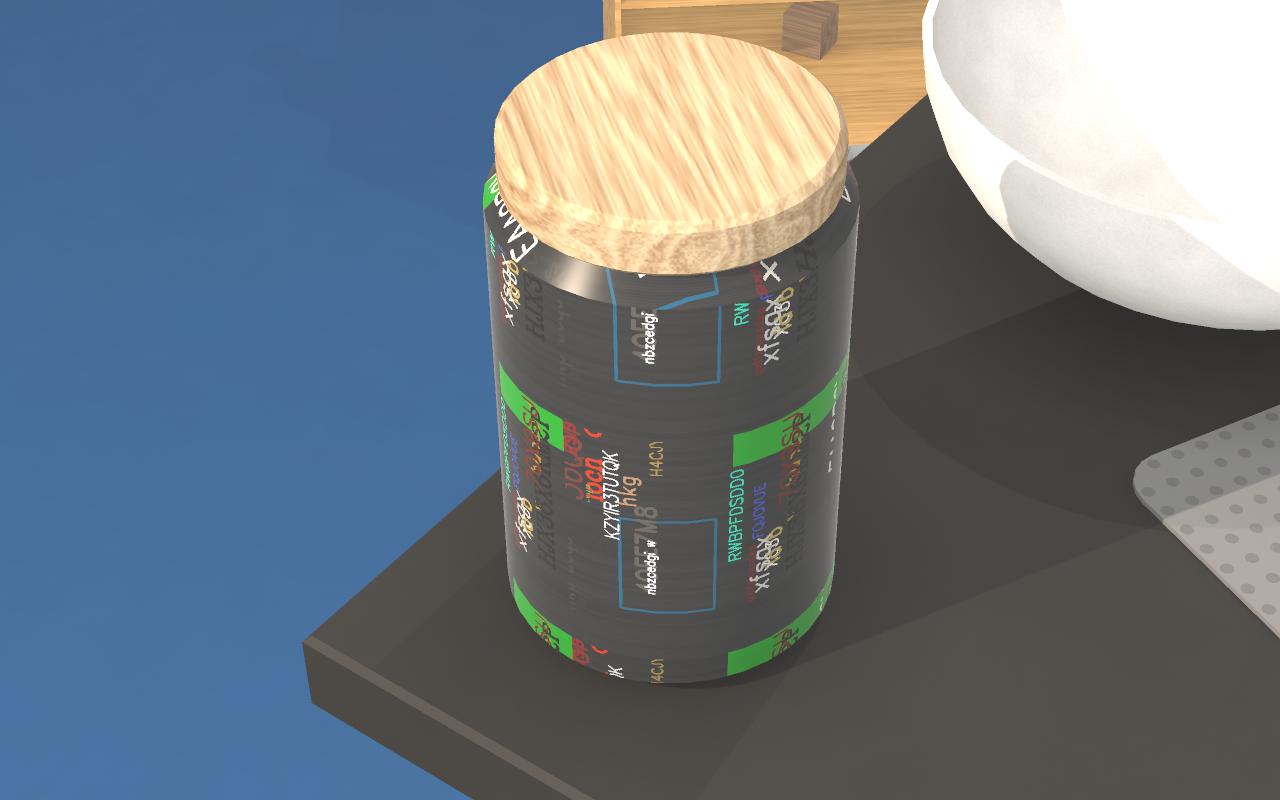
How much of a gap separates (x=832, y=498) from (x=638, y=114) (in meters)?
0.116

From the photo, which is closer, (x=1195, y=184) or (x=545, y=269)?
(x=545, y=269)

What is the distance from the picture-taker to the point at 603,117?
0.499 metres

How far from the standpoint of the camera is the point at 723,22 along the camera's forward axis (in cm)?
208.6

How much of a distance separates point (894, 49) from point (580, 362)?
1.604 metres

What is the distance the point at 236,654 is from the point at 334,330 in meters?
0.398

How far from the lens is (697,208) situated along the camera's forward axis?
1.549 feet

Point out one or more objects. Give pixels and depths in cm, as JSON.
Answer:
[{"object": "jar", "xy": [671, 350], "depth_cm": 48.6}]

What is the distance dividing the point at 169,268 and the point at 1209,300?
61.35 inches

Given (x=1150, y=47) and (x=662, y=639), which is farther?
(x=1150, y=47)

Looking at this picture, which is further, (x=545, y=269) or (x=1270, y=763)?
(x=1270, y=763)

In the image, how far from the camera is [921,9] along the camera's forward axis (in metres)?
2.101

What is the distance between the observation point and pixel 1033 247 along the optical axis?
2.124ft

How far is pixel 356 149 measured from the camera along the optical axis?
7.214 ft

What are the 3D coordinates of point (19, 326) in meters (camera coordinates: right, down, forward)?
(-0.566, -0.067, 1.988)

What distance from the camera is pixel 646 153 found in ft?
1.602

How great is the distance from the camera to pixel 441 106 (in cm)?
225.7

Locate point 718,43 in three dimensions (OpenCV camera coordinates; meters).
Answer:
(0.019, -0.086, 0.523)
